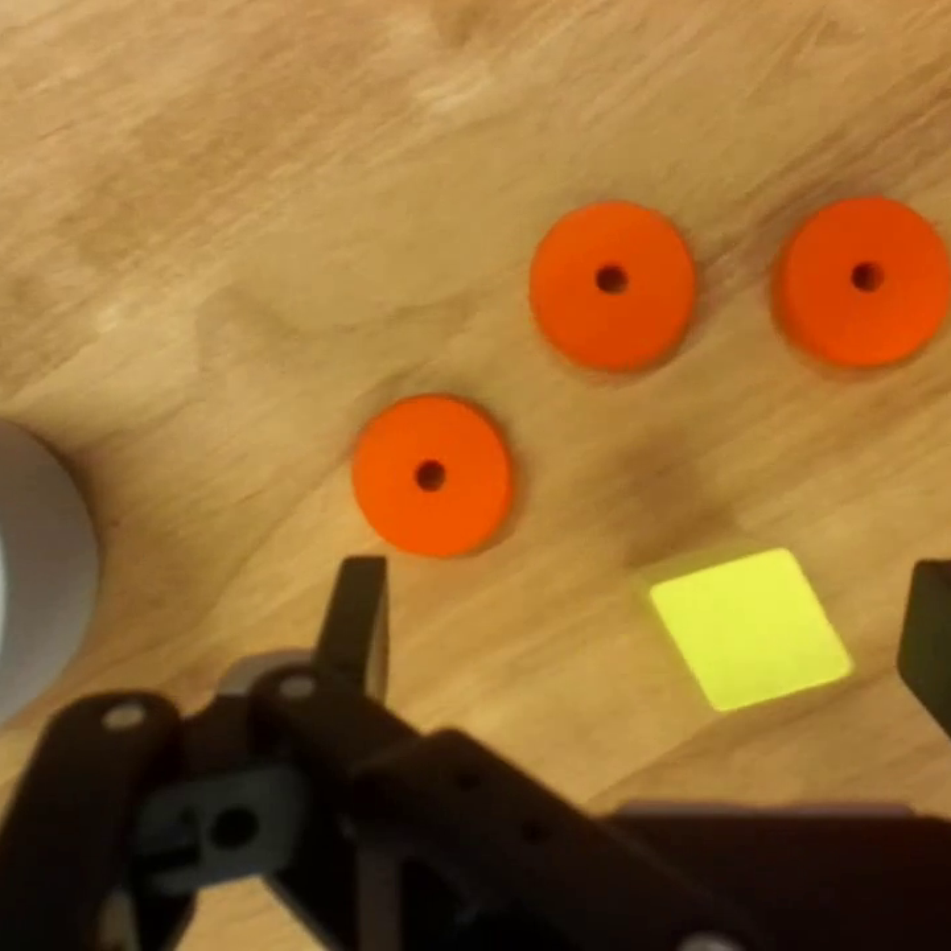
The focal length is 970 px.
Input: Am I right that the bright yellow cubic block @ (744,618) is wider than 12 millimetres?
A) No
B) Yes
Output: B) Yes
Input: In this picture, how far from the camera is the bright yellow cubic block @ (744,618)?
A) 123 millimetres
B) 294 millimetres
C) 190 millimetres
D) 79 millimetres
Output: C) 190 millimetres
